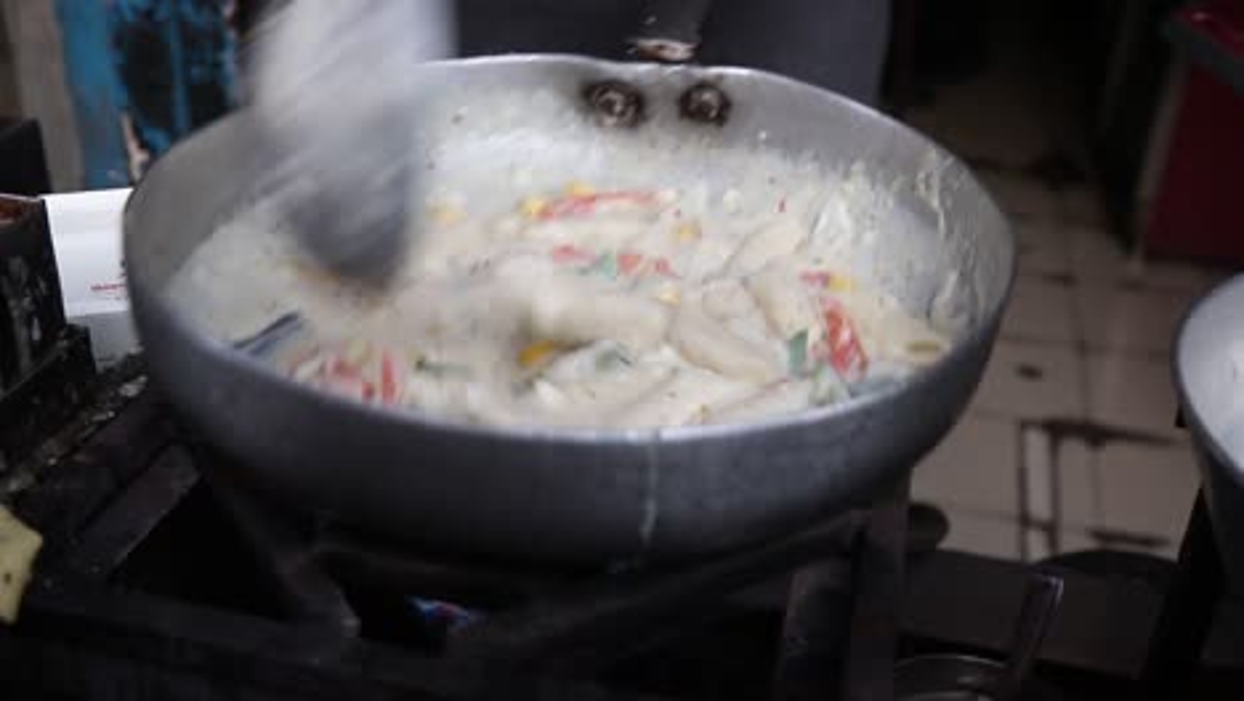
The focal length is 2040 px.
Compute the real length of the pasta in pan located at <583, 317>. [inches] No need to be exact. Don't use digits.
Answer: Eleven inches.
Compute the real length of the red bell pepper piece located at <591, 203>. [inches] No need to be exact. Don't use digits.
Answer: Two inches.
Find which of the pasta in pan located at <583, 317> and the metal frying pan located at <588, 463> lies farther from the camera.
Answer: The pasta in pan.
